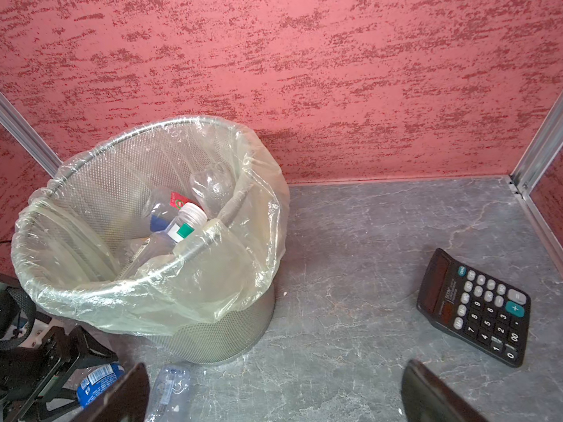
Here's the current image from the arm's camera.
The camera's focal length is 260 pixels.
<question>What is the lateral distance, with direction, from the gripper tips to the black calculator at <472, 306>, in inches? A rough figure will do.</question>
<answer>Right by 12 in</answer>
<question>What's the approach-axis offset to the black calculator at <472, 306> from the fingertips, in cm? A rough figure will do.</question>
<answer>25 cm</answer>
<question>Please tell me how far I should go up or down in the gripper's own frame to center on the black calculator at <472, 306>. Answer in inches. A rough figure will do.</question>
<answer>Down by 7 in</answer>
